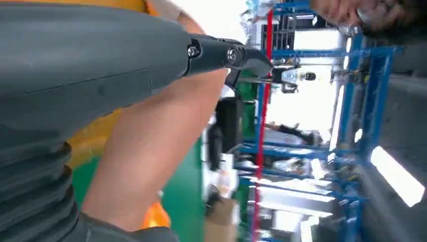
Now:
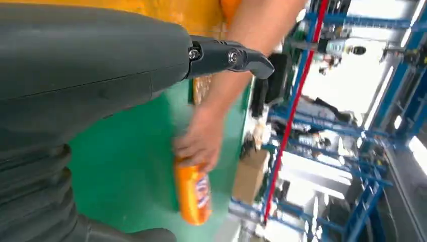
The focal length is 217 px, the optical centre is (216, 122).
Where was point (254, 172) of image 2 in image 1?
[223, 229]
